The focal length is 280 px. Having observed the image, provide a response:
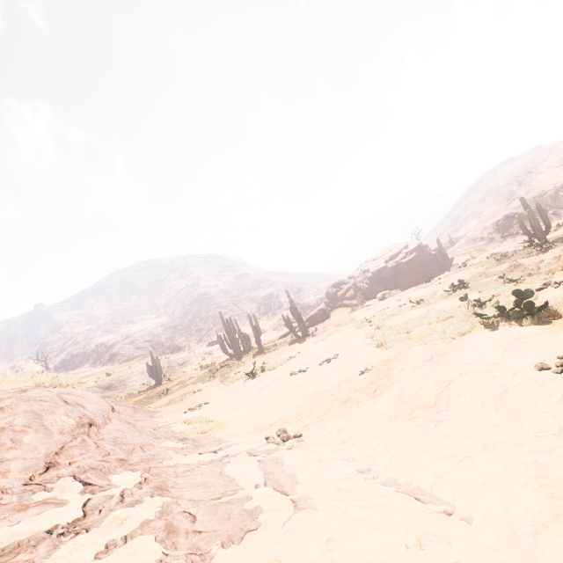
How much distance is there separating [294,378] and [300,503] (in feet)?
22.6

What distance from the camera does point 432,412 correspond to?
3516mm

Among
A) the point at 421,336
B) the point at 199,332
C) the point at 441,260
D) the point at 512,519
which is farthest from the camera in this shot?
the point at 199,332

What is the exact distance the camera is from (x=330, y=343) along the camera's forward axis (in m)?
13.0

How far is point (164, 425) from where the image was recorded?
655cm

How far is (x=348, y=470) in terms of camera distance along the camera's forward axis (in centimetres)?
247

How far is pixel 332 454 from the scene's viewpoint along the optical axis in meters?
2.96

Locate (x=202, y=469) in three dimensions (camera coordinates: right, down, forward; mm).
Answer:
(-746, 1780, 2668)

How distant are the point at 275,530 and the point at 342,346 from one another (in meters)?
9.71

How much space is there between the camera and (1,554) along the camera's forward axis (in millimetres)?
1400

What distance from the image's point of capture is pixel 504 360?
4176 millimetres

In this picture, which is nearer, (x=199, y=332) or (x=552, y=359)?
(x=552, y=359)

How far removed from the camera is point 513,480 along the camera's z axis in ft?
6.54

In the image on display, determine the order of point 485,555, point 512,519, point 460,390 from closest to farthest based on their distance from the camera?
point 485,555 < point 512,519 < point 460,390

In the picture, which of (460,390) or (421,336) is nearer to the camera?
(460,390)

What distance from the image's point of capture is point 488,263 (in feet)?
59.4

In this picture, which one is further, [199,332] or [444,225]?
[444,225]

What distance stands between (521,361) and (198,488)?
14.3 feet

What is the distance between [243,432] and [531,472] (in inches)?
180

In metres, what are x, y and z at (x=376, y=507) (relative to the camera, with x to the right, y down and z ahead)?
(0.62, 1.48, 1.84)

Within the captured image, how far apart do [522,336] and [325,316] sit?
80.3 feet

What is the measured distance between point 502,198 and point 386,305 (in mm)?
62562

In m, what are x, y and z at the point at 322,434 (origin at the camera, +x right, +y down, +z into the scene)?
(0.57, 2.13, 3.93)
